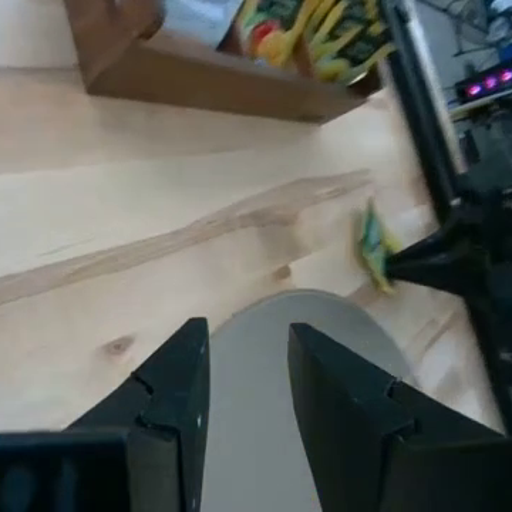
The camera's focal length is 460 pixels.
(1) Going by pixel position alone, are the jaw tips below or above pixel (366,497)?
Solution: The jaw tips appear above pixel (366,497) in the picture.
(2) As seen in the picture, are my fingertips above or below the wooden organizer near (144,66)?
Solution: In the picture, the fingertips are below the wooden organizer near (144,66).
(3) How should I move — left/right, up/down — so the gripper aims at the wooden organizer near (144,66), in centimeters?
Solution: 4.6 cm to the left and 6.8 cm up, then it's aligned.
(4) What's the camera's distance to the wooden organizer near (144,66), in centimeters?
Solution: 23.8 cm, roughly.
